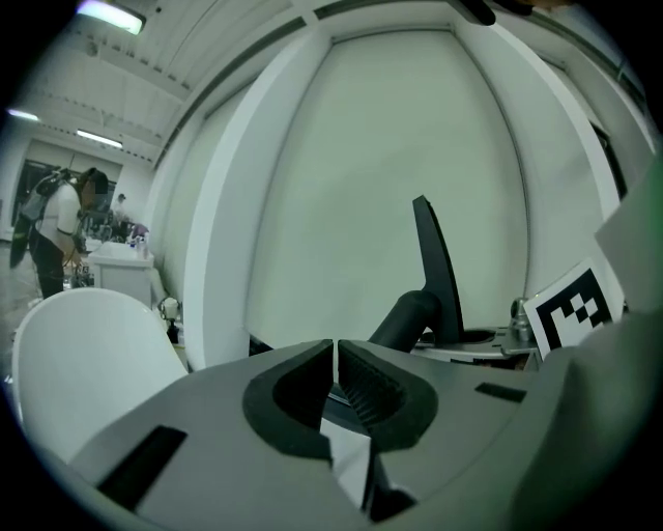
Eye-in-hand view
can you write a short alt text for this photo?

a fisheye view past a gripper's black fingers toward a pale window shade, with a white chair off to the left.

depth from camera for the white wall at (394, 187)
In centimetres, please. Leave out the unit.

36.3

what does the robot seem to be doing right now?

it's hard to say for sure, but the gripper seems to be near a work surface without clearly handling anything.

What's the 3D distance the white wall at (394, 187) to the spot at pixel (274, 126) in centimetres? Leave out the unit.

53.8

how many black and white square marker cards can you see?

just one

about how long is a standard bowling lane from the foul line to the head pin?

it's 60 feet, or about 18.3 meters.

